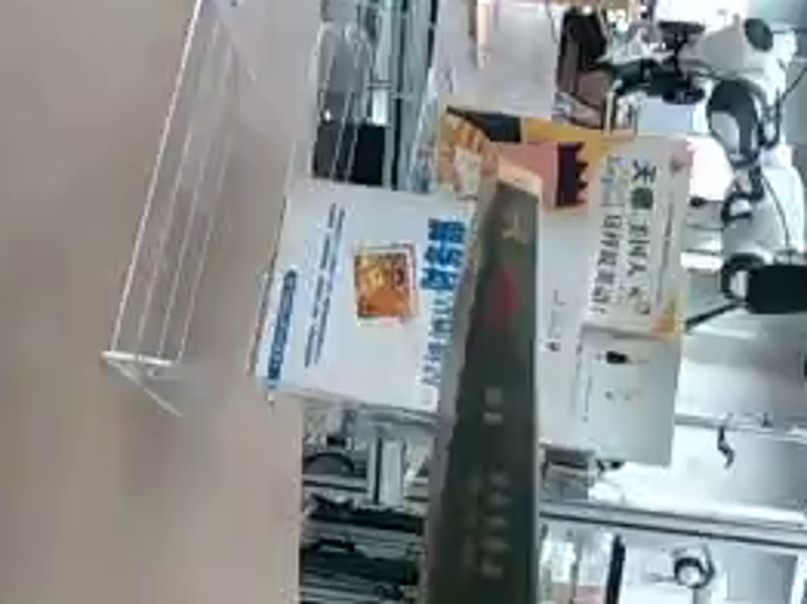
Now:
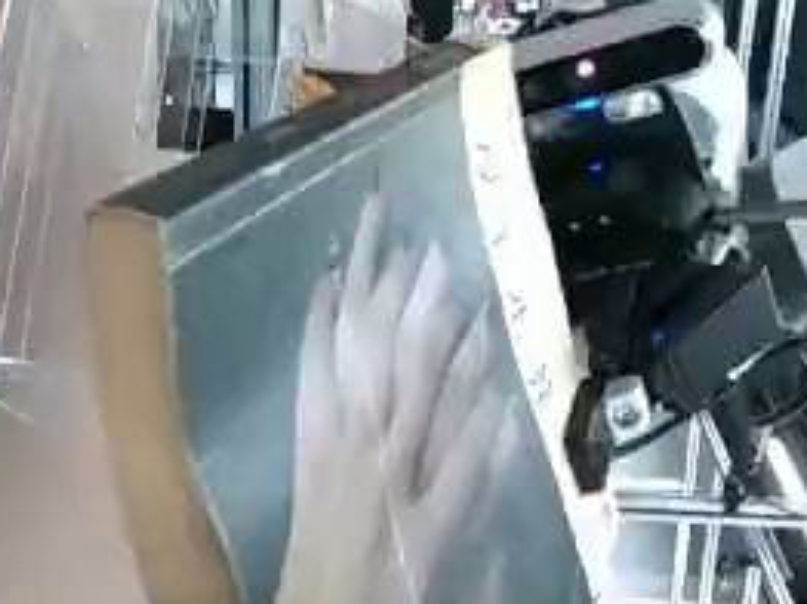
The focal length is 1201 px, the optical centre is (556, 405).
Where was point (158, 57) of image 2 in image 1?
[318, 89]
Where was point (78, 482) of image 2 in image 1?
[220, 477]
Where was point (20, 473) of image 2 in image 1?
[169, 465]
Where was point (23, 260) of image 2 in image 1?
[185, 273]
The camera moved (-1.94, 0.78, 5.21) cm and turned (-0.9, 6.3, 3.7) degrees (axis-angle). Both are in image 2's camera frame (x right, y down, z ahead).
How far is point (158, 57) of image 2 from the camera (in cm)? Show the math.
Same point in image 1: (318, 89)
Lens distortion: small
With the camera's turn undone = (318, 89) rotated by (0.9, -6.3, -3.7) degrees = (154, 80)
Parallax in y = 80 - 57 = 23 px
Pixels from centre = 80 - 405 = -325 px
Depth = (focal length · move down - pixels from centre · move ahead) / parallax = (1201 · 0.78 - (-325) · 5.21) / 23 = (936.78 - (-1693.25)) / 23 = 2630.03 / 23 = 114.3 cm
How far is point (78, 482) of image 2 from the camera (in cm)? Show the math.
Same point in image 1: (220, 477)
Lens distortion: small
With the camera's turn undone = (220, 477) rotated by (0.9, -6.3, -3.7) degrees = (78, 487)
Parallax in y = 487 - 482 = 5 px, too small to triangulate
Estimated depth ≈ 101.0 cm
